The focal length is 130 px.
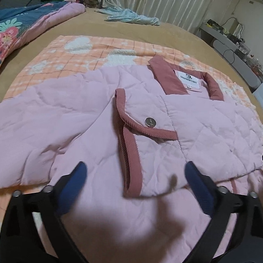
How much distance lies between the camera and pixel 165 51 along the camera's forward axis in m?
0.413

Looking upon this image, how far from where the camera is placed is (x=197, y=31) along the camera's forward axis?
1.754 metres

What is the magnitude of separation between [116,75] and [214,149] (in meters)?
0.218

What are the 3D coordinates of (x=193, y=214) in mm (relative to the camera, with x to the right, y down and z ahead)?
(81, 111, 126)

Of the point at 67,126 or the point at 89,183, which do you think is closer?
the point at 89,183

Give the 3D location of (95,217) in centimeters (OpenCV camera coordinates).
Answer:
(-3.7, 8.7, 10.4)

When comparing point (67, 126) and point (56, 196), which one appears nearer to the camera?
point (56, 196)

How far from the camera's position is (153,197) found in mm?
132

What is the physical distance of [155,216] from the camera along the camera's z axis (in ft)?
0.388

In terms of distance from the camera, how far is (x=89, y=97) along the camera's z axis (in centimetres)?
18.4

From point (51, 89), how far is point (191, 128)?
234 mm

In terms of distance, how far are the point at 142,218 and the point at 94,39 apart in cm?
52.2

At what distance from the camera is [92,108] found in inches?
6.87

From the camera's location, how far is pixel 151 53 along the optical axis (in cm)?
36.7

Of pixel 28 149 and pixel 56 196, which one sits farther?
pixel 28 149

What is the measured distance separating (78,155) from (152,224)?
11.6cm

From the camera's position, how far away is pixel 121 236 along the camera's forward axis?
98mm
